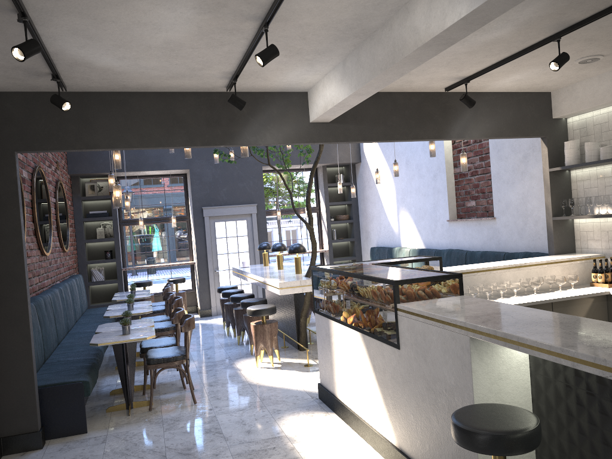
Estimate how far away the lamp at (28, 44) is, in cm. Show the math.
Edge pixels: (23, 21), (40, 50)
True span ≈ 18.4 cm
Apparent span = √((40 - 23)² + (50 - 21)²) = 34 px
Focal length ≈ 530 px
Distance from the camera = focal length × true span / apparent span = 530 × 18.4 / 34 = 286.8 cm
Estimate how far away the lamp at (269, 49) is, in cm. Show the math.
Edge pixels: (265, 28), (278, 55)
True span ≈ 19.0 cm
Apparent span = √((278 - 265)² + (55 - 28)²) = 30 px
Distance from the camera = focal length × true span / apparent span = 530 × 19.0 / 30 = 335.7 cm
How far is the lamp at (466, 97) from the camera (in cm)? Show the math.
Edge pixels: (464, 83), (474, 105)
True span ≈ 23.3 cm
Apparent span = √((474 - 464)² + (105 - 83)²) = 24 px
Distance from the camera = focal length × true span / apparent span = 530 × 23.3 / 24 = 514.5 cm
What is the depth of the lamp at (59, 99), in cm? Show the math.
Edge pixels: (56, 81), (70, 108)
True span ≈ 23.5 cm
Apparent span = √((70 - 56)² + (108 - 81)²) = 30 px
Distance from the camera = focal length × true span / apparent span = 530 × 23.5 / 30 = 415.2 cm
